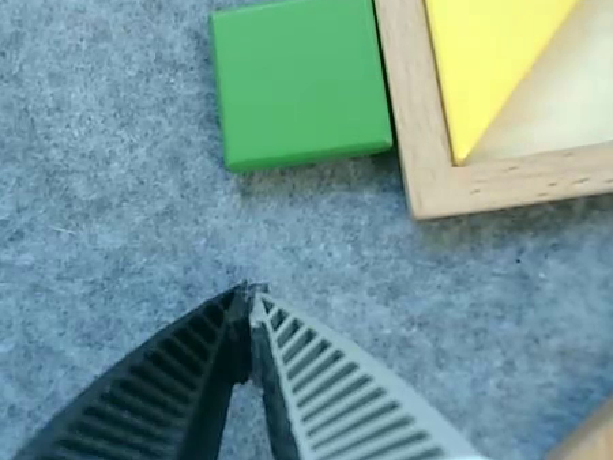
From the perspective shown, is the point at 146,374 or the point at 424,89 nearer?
the point at 146,374

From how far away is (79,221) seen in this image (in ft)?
0.441

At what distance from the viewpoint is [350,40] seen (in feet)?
0.402

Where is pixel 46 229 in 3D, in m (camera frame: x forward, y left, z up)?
(0.135, 0.058, 0.000)

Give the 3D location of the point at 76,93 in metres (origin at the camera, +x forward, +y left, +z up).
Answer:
(0.136, 0.052, 0.031)

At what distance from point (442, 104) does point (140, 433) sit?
0.081m

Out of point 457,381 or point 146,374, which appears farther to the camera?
point 457,381

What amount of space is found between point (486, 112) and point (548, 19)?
0.021 metres

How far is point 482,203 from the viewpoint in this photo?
0.393 ft

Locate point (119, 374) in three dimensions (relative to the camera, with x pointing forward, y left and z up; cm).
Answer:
(9.8, 3.0, -2.3)

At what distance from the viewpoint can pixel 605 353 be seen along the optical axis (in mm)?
125

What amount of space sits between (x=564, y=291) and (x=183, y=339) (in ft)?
0.248

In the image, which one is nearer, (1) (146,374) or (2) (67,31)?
(1) (146,374)

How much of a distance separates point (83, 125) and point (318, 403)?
84mm

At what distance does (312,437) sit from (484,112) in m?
0.071

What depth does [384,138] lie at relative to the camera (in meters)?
0.121

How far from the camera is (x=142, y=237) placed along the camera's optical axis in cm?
13.3

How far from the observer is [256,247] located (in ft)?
0.431

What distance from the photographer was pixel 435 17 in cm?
12.2

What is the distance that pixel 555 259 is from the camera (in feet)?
0.416

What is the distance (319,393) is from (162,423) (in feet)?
0.077
